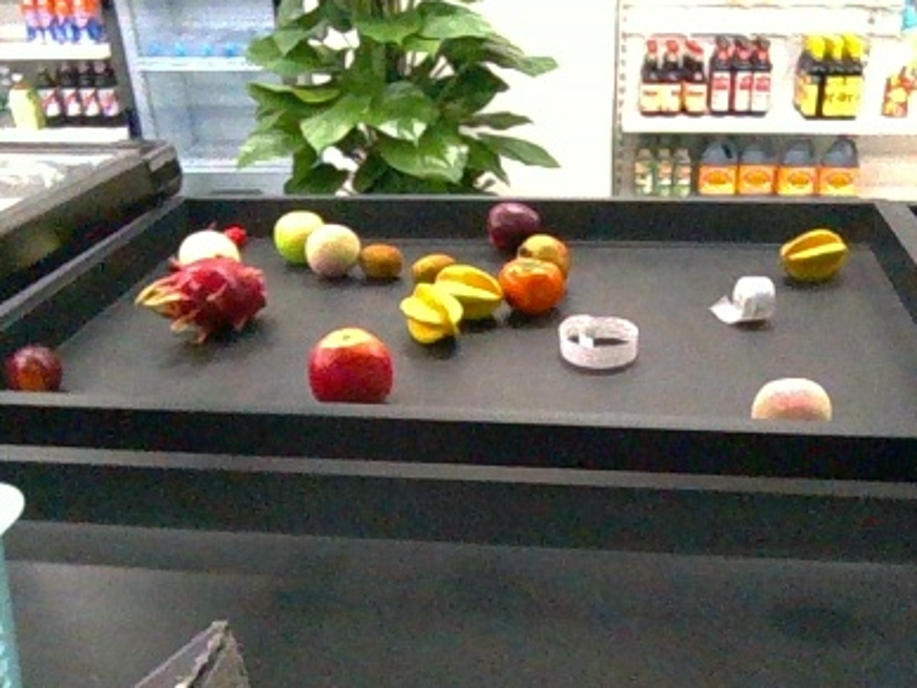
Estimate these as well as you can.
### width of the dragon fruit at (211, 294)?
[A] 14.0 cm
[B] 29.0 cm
A

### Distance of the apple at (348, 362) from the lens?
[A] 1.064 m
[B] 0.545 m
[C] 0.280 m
A

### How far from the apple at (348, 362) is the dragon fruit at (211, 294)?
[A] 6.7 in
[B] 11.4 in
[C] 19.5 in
B

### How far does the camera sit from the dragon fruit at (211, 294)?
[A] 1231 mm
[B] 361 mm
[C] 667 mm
A

